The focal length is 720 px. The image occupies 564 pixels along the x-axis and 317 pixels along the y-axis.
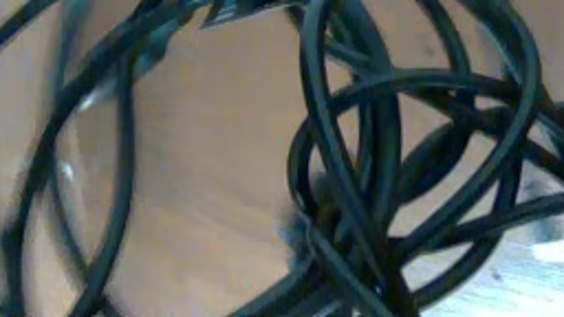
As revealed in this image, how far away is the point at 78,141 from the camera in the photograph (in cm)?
88.2

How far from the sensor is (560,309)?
268 mm

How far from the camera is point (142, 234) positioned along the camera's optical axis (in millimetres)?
737

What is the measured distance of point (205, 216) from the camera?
580mm

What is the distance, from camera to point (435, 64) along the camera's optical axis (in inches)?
12.32

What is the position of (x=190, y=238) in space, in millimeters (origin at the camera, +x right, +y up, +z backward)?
(-71, -66, -617)

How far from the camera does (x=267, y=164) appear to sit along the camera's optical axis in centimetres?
47.3

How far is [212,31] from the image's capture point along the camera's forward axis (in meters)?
0.520

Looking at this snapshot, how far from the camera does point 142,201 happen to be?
72.2 centimetres

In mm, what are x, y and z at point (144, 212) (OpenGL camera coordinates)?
(-124, -51, -720)

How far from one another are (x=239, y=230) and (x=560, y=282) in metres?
0.295

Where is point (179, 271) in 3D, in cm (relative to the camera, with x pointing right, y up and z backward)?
(-8.4, -9.8, -65.6)

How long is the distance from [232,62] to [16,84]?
466 millimetres

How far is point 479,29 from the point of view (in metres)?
0.285
